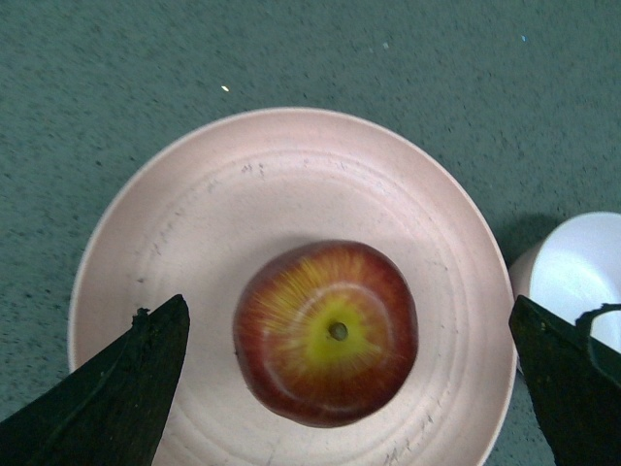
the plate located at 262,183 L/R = left
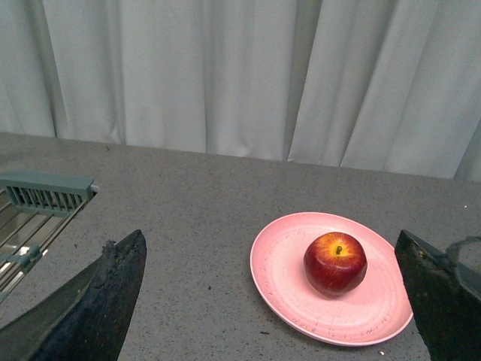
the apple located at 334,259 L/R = right
